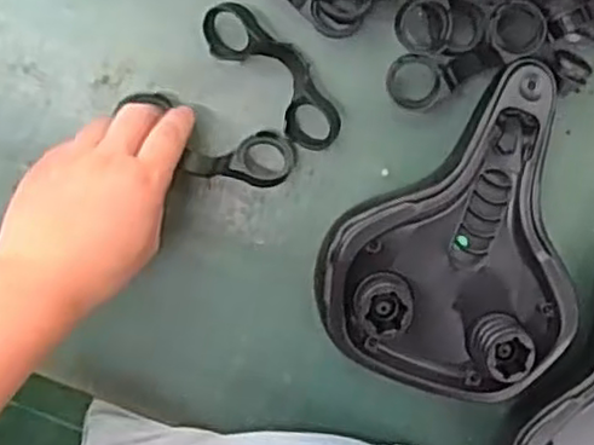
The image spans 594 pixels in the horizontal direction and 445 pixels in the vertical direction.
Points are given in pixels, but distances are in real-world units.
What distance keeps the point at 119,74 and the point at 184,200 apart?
4.07 inches

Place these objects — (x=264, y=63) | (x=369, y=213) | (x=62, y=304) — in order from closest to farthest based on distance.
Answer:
(x=62, y=304)
(x=369, y=213)
(x=264, y=63)

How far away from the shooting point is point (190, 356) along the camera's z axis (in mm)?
630

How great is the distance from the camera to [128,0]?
1.935 ft

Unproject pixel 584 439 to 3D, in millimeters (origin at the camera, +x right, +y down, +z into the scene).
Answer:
(216, 165, 569)

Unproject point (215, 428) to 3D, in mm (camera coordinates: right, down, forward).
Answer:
(-56, 154, 630)

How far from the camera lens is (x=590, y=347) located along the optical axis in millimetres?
586

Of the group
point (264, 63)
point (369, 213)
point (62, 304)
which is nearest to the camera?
point (62, 304)

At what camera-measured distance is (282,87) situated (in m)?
0.599

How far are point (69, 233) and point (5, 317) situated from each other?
5.7 centimetres

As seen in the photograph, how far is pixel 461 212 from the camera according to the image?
54.7 centimetres

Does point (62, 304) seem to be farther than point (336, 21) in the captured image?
No

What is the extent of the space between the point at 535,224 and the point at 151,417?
32.3 cm

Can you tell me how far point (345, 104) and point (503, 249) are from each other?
16.4 cm

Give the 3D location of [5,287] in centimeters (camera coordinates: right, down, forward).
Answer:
(-15.2, 3.3, 46.8)

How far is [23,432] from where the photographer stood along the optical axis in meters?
1.493

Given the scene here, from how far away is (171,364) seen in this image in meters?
0.631

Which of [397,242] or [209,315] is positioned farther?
[209,315]

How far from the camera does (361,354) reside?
57.3cm

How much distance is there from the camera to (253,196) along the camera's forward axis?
24.03 inches

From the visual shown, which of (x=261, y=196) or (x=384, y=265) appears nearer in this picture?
(x=384, y=265)

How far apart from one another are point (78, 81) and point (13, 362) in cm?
22.7

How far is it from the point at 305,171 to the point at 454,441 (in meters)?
0.253
